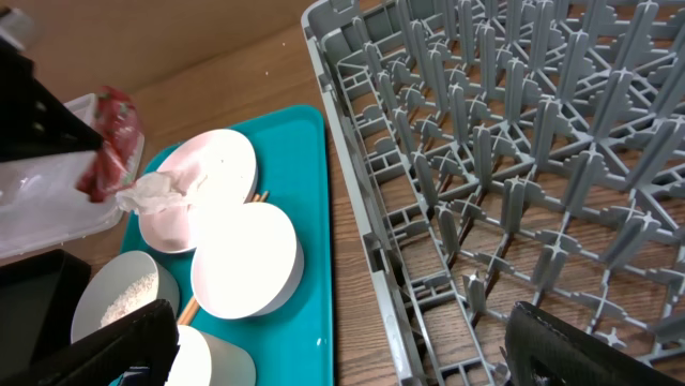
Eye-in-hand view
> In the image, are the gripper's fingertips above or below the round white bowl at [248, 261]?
below
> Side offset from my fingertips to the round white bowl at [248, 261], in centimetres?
left: 10.1 centimetres
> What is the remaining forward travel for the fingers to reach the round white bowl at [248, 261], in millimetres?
~242 millimetres
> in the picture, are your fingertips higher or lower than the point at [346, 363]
higher
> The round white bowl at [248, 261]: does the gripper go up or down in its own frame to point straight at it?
down
